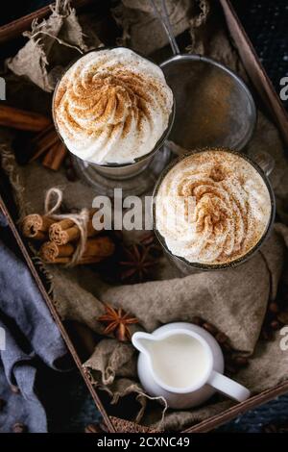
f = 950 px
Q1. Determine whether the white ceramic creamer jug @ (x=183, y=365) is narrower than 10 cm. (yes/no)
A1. Yes

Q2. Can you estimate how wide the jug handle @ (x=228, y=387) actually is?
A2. 1.2 cm

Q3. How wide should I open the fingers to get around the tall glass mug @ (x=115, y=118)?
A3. 8.9 cm

